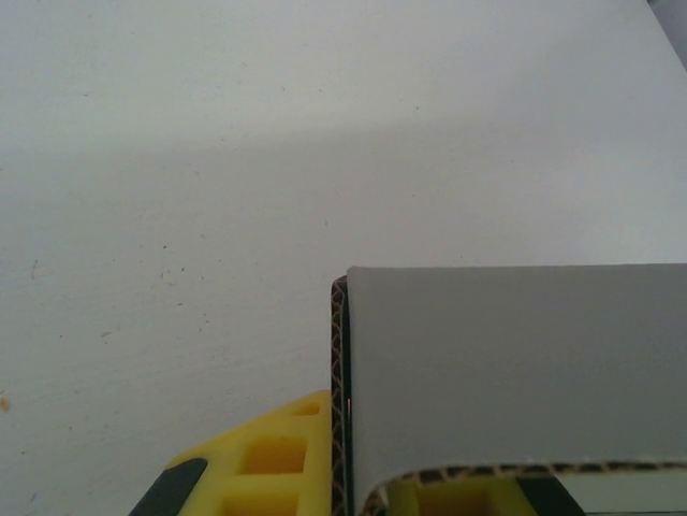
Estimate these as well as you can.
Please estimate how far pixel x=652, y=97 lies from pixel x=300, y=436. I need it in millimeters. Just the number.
548

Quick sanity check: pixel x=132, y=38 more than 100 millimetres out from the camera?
Yes.

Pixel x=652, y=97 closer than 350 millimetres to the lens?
No.

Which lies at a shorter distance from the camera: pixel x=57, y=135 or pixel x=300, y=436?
pixel x=300, y=436

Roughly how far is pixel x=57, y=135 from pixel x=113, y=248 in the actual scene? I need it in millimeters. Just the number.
42

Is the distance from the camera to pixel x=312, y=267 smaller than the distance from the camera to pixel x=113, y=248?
No.

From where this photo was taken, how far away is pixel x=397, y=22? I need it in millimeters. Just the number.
254

